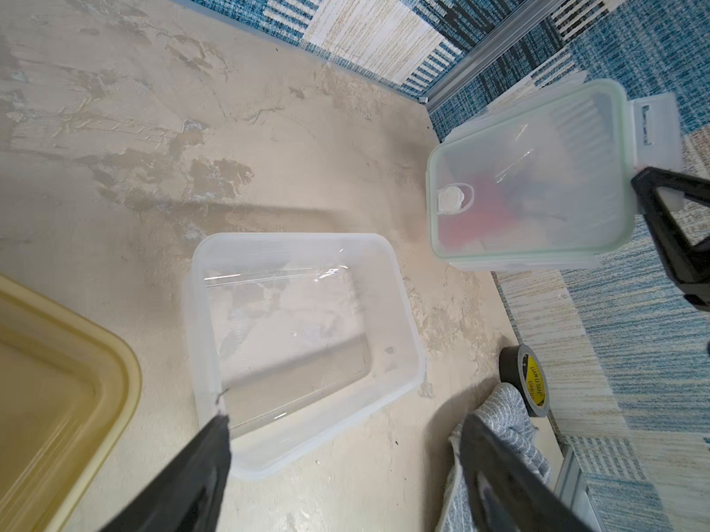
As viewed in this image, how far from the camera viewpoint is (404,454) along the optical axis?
315mm

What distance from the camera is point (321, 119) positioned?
0.389 m

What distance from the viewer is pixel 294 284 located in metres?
0.288

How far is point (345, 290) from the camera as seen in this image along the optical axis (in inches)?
13.02

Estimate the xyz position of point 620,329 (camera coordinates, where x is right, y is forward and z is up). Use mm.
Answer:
(450, 520, -100)

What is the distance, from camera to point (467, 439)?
3.65 inches

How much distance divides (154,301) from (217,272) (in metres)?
0.048

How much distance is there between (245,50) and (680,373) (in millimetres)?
755

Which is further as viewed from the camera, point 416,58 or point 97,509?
point 416,58

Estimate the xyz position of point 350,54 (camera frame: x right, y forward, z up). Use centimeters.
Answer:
(-0.8, 48.2, 32.7)

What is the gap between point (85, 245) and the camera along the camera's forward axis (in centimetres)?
19.2

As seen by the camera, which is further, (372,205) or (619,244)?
(372,205)

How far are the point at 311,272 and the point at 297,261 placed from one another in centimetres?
2.6

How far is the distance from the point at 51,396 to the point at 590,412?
2.449 feet

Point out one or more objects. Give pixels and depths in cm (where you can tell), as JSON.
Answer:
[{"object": "black tape roll", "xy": [526, 380], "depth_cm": 50.8}, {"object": "clear lunch box", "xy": [299, 330]}, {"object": "green seal", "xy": [627, 169], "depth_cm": 24.7}, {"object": "amber lunch box", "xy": [18, 390], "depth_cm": 15.5}]

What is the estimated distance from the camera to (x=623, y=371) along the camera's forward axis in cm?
52.5

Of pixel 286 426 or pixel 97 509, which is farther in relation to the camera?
pixel 286 426

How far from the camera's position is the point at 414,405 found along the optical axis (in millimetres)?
344
